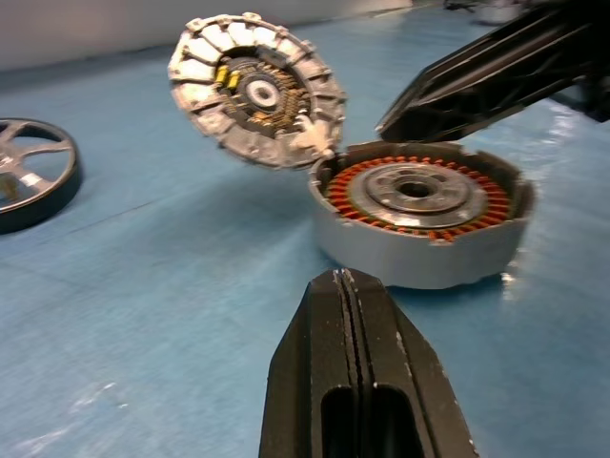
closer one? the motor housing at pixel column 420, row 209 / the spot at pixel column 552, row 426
spot at pixel column 552, row 426

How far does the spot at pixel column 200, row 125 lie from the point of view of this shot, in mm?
161

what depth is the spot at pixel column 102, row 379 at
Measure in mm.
127

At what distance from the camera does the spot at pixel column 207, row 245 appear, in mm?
185

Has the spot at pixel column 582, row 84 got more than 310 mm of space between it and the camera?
no

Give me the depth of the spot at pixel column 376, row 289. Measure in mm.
83

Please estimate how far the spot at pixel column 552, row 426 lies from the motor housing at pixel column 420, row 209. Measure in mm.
85

